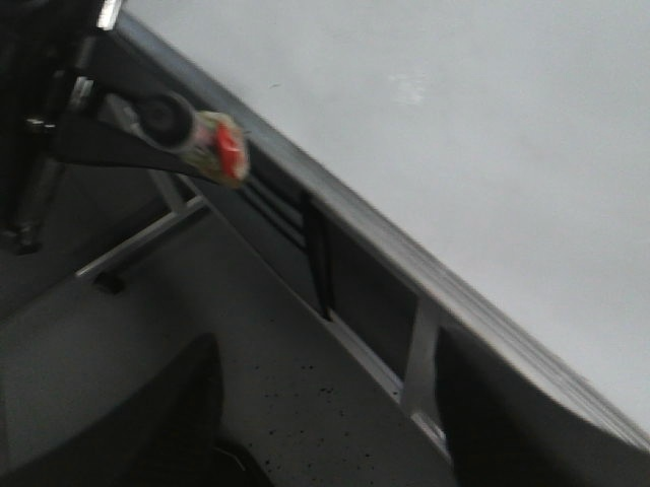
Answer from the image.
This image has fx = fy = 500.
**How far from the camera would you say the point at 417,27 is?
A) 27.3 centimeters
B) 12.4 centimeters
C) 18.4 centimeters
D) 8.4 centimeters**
A

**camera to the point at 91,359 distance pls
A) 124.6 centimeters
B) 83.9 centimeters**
A

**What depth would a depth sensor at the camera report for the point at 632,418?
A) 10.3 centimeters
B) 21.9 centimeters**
B

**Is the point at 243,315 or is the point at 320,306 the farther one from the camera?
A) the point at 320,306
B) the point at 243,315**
B

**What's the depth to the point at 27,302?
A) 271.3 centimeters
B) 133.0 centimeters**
B

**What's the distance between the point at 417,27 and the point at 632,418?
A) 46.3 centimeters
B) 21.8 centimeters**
B

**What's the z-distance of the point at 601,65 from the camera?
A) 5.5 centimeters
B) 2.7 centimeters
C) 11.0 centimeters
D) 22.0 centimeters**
D

